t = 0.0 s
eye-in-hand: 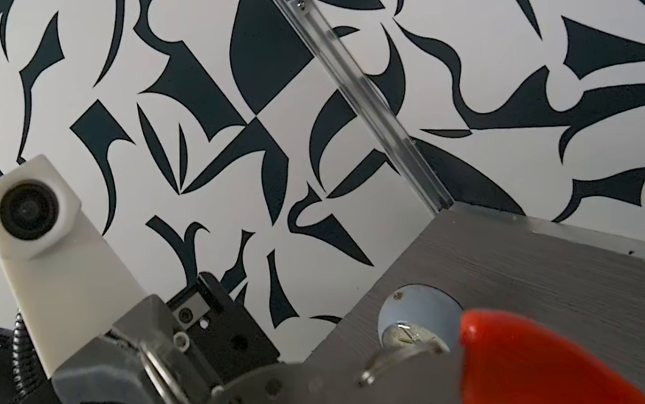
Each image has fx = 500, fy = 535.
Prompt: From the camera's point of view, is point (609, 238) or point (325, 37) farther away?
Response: point (325, 37)

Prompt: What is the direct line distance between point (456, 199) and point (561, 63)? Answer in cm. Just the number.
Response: 36.5

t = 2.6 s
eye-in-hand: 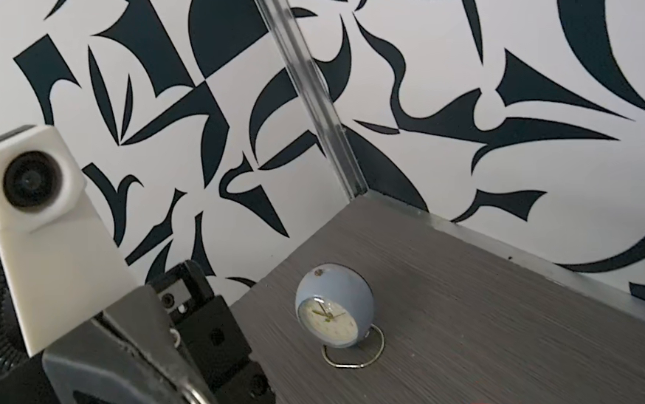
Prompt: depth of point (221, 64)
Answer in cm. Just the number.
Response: 74.5

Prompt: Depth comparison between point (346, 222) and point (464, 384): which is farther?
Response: point (346, 222)

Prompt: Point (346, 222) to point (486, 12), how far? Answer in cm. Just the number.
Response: 39.5

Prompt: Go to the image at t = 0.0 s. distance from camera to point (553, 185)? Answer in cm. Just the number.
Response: 66.7

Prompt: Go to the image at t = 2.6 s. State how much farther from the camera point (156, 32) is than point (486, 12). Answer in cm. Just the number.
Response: 15.9

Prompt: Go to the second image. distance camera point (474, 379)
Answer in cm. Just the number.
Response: 56.3

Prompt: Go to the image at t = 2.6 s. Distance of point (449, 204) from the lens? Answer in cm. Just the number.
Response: 76.4

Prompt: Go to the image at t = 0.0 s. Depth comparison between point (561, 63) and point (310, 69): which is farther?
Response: point (310, 69)

